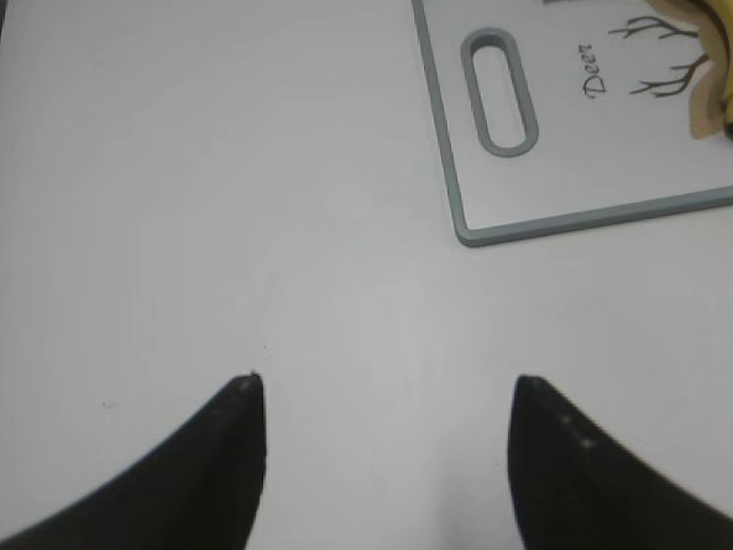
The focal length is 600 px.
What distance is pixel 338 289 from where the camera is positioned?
39.9 cm

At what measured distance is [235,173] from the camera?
0.45 m

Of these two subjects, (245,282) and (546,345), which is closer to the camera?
(546,345)

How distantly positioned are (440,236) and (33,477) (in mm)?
302

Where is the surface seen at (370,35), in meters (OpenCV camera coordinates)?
(0.003, -0.185, 0.465)

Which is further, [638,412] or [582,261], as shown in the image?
[582,261]

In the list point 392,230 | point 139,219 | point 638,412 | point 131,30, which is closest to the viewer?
point 638,412

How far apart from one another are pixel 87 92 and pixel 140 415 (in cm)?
27.4

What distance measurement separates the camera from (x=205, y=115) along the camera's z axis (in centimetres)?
46.8

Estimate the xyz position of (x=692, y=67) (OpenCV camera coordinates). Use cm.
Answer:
(21.7, -13.8, 40.0)

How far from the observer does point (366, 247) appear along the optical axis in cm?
40.6

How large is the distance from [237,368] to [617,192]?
26.6 centimetres

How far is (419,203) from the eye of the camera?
0.41m

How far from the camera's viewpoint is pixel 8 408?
0.41 meters

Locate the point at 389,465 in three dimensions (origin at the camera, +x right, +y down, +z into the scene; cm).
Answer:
(1.4, 11.0, 35.6)

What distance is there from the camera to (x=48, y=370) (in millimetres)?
419

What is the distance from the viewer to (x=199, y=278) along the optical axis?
42.1 cm

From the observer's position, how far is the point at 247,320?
40.4 centimetres

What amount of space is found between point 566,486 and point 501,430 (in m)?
0.27

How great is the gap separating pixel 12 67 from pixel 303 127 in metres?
0.28

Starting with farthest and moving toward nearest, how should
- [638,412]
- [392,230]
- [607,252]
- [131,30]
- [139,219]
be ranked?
[131,30] → [139,219] → [392,230] → [607,252] → [638,412]

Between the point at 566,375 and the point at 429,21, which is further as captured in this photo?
the point at 429,21

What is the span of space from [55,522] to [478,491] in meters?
0.30
